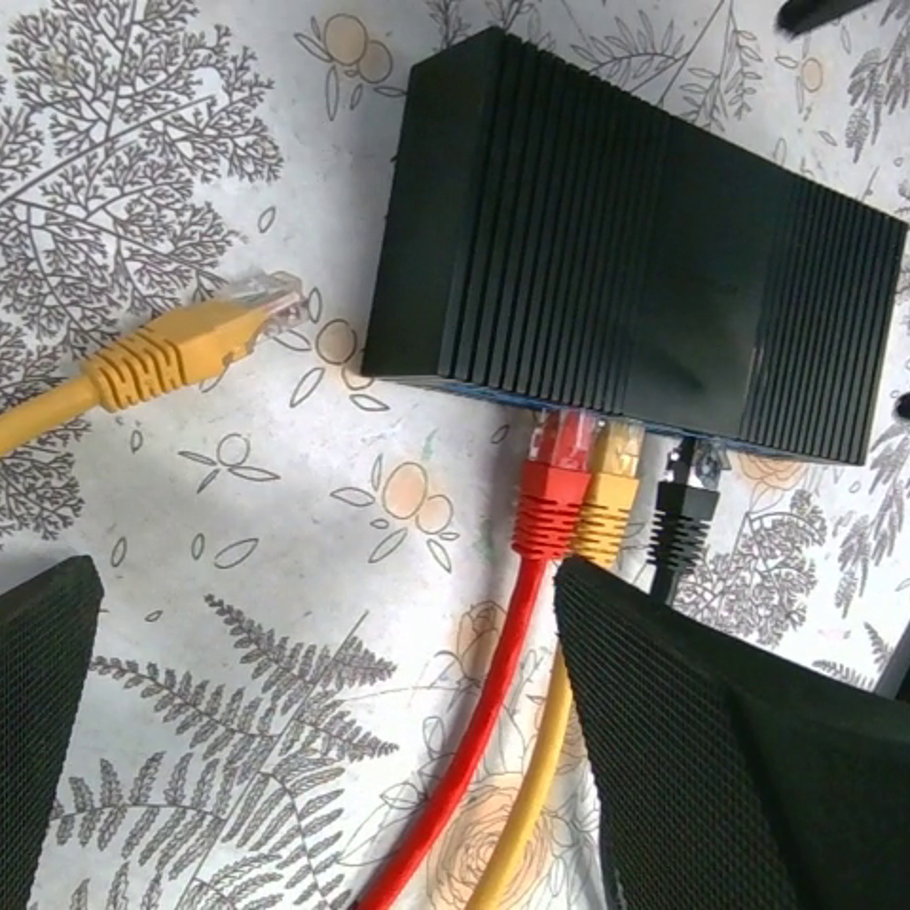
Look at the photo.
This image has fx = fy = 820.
In this wrist-cam shot, is the yellow plug at 613,455 right of the fingers? Yes
Would moving the gripper 70mm in its pointing direction leave it still before the yellow plug at 613,455? No
